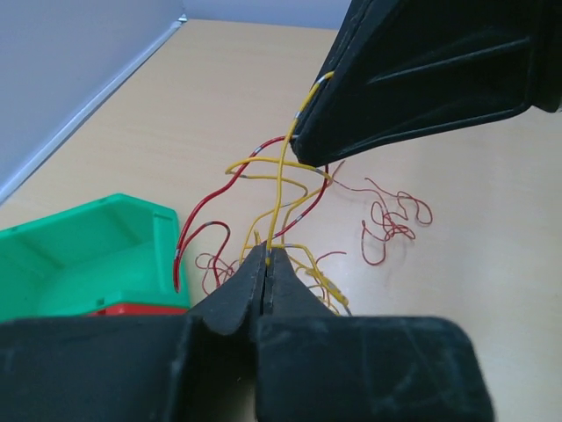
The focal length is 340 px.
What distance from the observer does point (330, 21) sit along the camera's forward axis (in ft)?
2.037

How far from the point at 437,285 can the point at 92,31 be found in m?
0.635

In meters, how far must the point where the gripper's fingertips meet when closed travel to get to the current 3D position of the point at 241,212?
0.264

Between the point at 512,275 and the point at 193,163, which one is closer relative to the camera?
the point at 512,275

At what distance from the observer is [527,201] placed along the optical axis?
368mm

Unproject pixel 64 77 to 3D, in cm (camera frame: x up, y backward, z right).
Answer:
(21.7, -53.5, -34.5)

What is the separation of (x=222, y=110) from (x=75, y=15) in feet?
0.895

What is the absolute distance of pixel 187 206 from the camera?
16.71 inches

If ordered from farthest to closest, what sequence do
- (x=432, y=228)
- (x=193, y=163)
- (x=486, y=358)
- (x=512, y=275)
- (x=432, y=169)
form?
(x=193, y=163) → (x=432, y=169) → (x=432, y=228) → (x=512, y=275) → (x=486, y=358)

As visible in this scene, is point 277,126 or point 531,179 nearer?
point 531,179

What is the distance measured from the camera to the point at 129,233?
0.380 m

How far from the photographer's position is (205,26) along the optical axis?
26.94 inches

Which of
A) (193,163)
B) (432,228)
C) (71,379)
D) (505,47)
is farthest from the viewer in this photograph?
(193,163)

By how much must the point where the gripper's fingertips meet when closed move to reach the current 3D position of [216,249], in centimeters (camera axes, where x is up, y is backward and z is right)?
(-2.1, -23.4, -6.9)

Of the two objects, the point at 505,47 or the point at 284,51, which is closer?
the point at 505,47

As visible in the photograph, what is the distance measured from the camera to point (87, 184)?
1.542ft

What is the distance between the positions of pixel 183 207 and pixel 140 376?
1.340 feet

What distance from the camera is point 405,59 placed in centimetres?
11.2

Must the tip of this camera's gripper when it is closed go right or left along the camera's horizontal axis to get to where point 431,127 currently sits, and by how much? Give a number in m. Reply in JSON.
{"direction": "right", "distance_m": 0.059}

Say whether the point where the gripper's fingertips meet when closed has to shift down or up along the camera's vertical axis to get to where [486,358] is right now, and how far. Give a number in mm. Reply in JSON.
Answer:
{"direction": "down", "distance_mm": 104}

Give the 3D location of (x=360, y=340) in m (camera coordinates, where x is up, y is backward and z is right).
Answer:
(-0.012, -0.033, 0.007)

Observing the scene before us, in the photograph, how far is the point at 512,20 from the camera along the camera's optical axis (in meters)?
0.103

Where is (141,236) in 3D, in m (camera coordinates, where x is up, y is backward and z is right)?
(-0.023, -0.388, -0.160)

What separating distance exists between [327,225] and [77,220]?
0.850ft

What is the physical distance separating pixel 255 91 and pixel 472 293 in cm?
41.0

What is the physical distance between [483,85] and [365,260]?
9.89 inches

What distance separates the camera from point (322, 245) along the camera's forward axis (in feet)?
1.213
